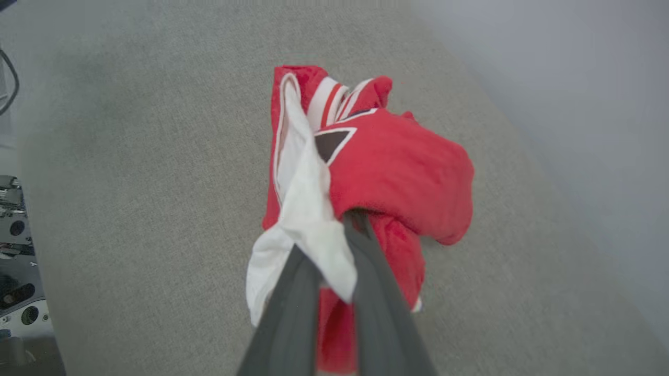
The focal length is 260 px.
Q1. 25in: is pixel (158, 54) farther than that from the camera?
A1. No

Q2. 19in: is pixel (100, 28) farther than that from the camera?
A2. No

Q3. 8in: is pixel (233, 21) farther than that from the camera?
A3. Yes

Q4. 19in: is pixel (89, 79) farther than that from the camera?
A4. No

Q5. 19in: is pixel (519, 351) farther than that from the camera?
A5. No

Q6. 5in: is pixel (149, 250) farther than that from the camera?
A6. Yes

